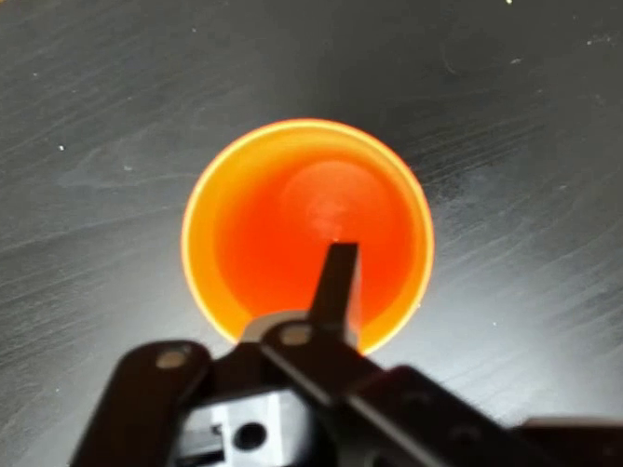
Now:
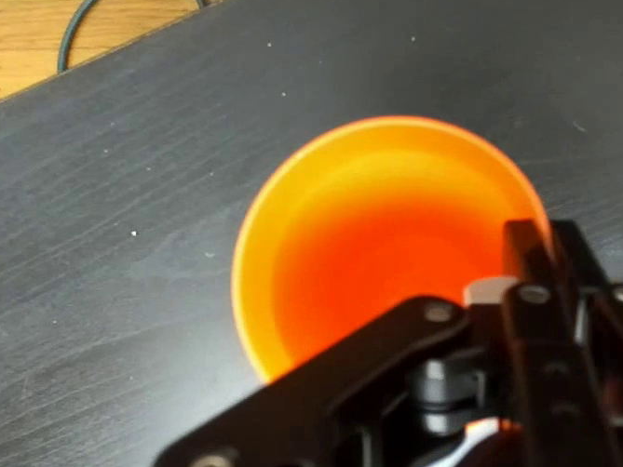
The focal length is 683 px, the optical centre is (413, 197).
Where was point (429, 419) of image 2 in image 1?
moved
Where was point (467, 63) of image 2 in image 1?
[356, 9]
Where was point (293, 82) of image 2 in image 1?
[203, 19]
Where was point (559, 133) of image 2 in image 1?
[433, 74]
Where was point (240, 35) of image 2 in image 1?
out of view
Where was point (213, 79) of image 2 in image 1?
[131, 14]
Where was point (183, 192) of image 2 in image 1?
[105, 113]
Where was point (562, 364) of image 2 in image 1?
on the gripper
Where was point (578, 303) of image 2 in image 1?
on the gripper
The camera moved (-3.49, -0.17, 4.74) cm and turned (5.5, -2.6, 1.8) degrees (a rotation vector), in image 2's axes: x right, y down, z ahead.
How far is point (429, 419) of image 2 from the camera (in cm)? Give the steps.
In image 1: it moved, so can't triangulate
Depth by eye: about 12.3 cm
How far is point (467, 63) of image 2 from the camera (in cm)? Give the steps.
In image 1: (356, 9)
Lens distortion: small
With the camera's turn undone = (356, 9) rotated by (-5.5, 2.6, -1.8) degrees = (383, 80)
Disparity in x = 383 - 467 = -84 px
Pixels from centre = 383 - 413 = -30 px
Depth = (focal length * move right - pixels from centre * move ahead) / disparity = (683 * (-3.49) - (-30) * 4.74) / (-84) = (-2383.67 - (-142.2)) / (-84) = -2241.47 / (-84) = 26.7 cm
